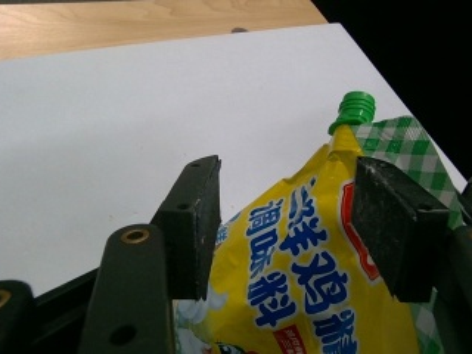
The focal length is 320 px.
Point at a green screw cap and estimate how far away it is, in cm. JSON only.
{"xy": [356, 111], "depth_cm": 14.0}
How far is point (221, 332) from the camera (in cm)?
14.5
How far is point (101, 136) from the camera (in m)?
0.27
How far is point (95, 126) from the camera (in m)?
0.27
